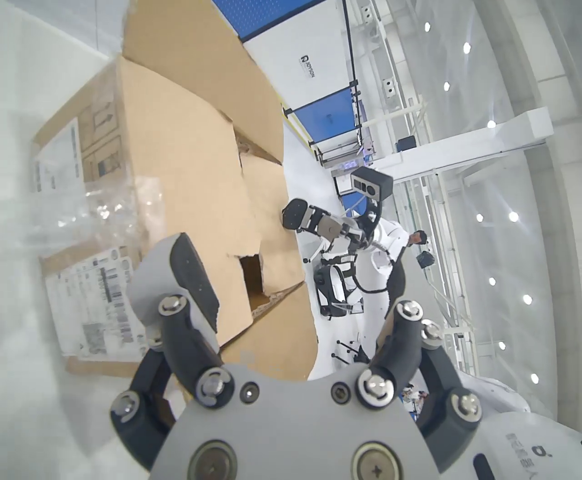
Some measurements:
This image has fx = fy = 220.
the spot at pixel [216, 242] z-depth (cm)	20
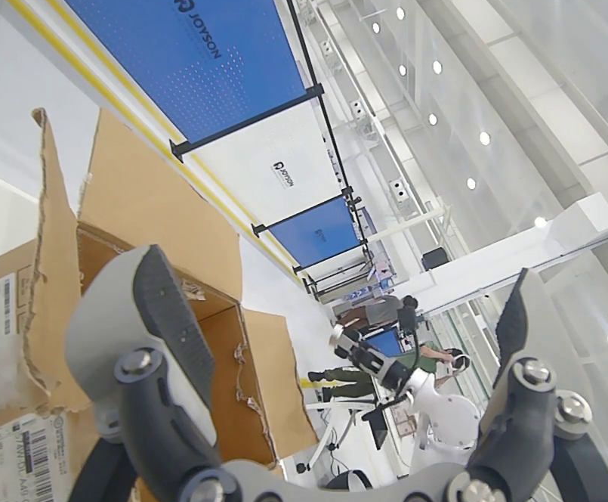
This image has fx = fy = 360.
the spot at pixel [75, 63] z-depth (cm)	188
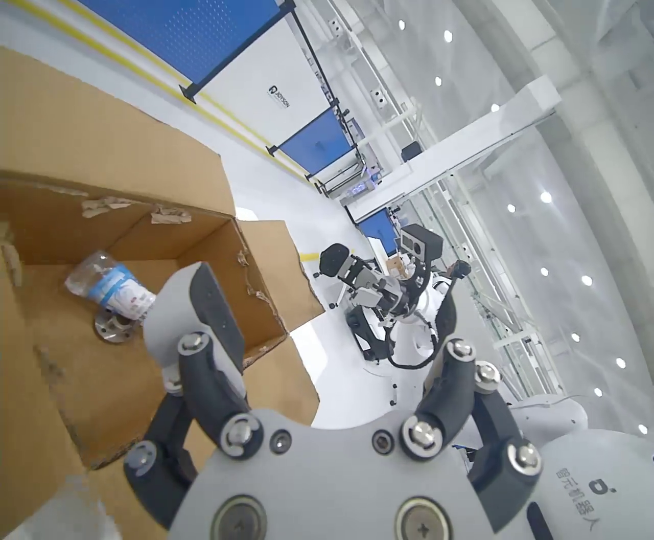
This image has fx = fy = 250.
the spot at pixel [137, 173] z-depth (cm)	28
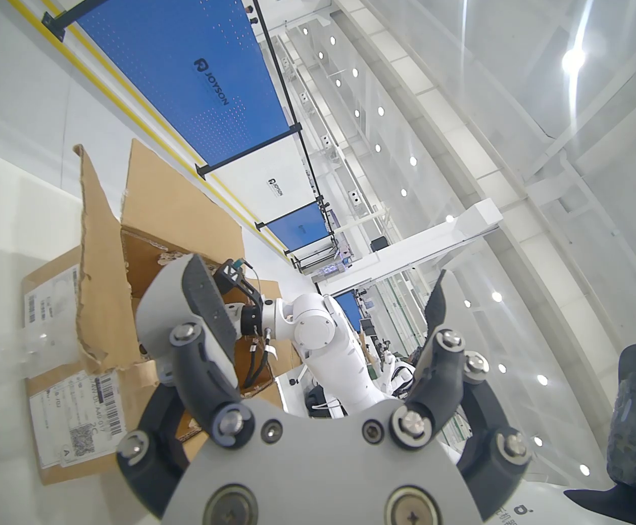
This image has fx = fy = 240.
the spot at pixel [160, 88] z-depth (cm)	172
